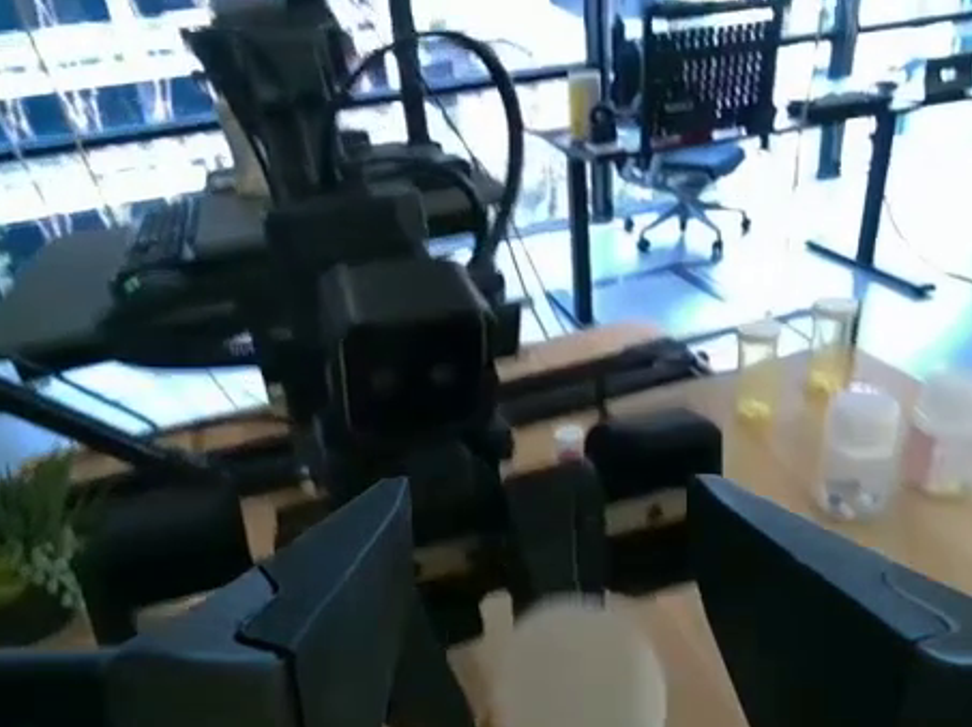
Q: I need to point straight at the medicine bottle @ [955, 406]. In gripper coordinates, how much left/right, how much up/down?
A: 214mm to the right / 73mm down
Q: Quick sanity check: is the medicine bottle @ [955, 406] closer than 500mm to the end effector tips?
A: yes
